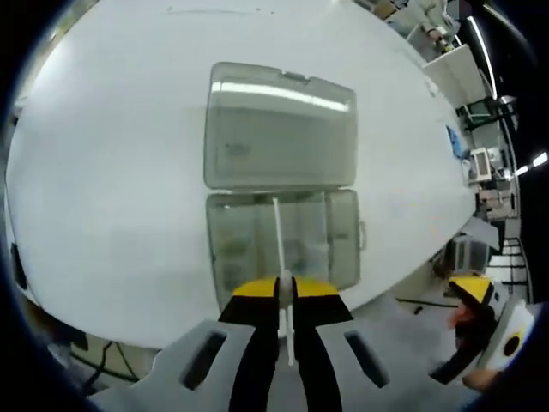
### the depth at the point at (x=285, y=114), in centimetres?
16.6 centimetres

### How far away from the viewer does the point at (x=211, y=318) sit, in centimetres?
17.2 centimetres

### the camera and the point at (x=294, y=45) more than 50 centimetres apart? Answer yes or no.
no

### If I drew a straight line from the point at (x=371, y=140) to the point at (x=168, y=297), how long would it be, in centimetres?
38.8 centimetres

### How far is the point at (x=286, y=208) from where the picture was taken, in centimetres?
21.6 centimetres

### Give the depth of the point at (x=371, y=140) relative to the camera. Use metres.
0.289 metres

